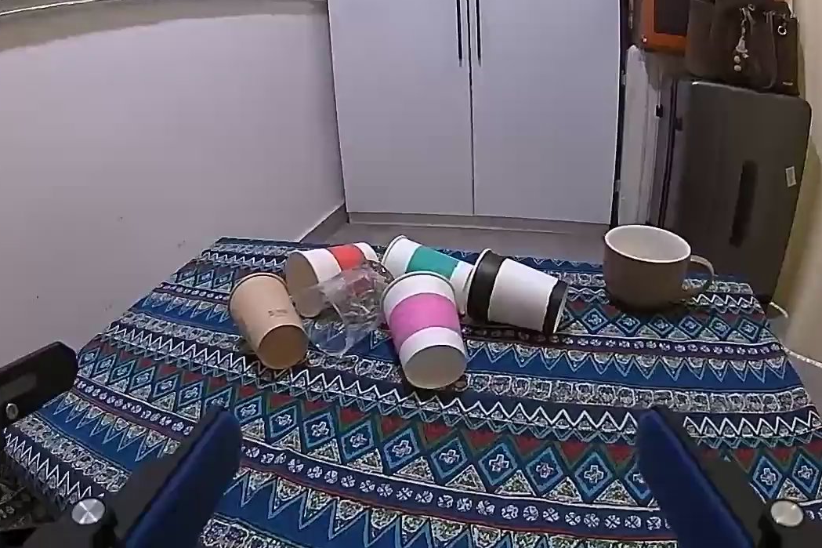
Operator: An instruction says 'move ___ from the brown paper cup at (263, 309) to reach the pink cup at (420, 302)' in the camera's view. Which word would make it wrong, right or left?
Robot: left
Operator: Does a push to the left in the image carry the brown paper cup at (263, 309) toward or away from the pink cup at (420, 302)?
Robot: away from
